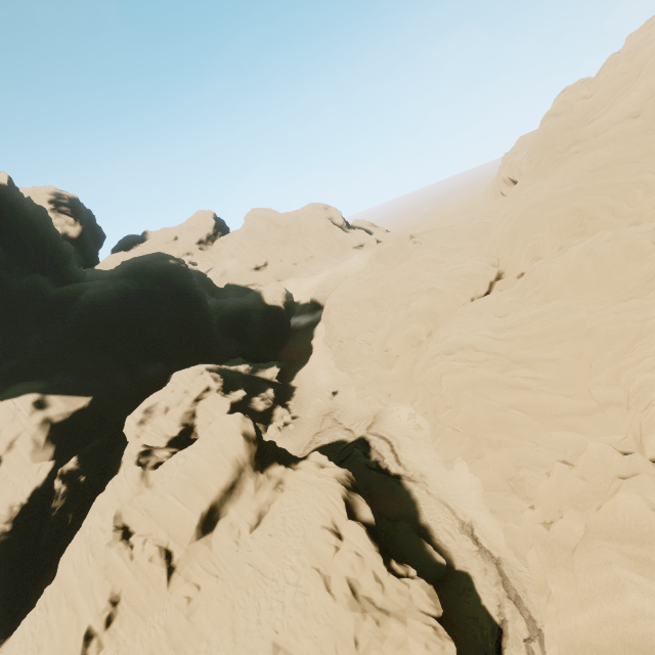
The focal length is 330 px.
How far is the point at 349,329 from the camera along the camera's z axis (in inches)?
1879

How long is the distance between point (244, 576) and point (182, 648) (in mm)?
3804

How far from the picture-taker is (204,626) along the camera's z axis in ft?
54.0

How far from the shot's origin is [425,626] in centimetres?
1563

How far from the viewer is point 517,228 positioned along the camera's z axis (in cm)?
3011

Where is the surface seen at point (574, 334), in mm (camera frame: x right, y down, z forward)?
(15683, 422, 20781)

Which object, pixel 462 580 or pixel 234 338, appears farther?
pixel 234 338

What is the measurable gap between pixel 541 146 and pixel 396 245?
18.8 metres

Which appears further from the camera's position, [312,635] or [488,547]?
[488,547]

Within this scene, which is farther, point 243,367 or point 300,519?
point 243,367

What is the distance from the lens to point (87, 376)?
43.2 metres

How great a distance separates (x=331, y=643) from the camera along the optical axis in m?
14.7

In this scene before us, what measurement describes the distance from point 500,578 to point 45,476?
4213 centimetres

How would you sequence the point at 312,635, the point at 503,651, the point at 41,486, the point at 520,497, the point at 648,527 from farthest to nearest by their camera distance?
1. the point at 41,486
2. the point at 520,497
3. the point at 503,651
4. the point at 312,635
5. the point at 648,527

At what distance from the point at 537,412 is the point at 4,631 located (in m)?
50.6

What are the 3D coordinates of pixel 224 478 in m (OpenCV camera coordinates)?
(-7.08, 10.39, 22.55)

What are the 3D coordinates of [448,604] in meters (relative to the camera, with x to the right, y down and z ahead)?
(7.05, 16.09, 19.03)

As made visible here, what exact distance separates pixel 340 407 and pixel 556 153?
35692mm

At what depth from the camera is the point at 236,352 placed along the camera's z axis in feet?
200

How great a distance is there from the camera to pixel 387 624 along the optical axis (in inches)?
615

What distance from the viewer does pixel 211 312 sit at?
60.5 meters

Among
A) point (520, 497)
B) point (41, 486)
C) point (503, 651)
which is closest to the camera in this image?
point (503, 651)

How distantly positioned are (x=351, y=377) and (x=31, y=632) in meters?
37.5
